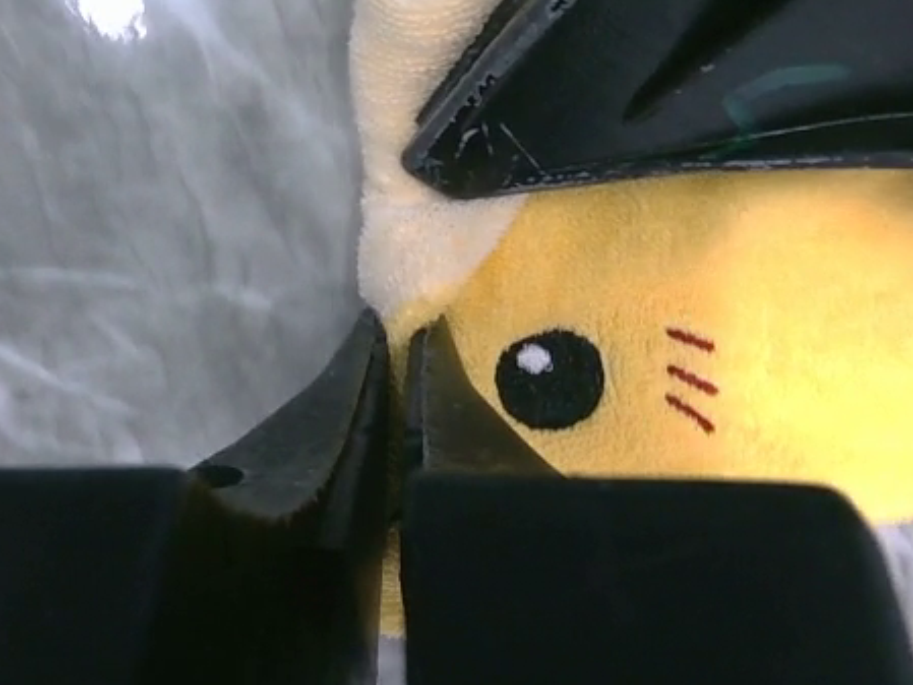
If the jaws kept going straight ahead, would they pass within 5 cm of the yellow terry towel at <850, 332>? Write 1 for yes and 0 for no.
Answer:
0
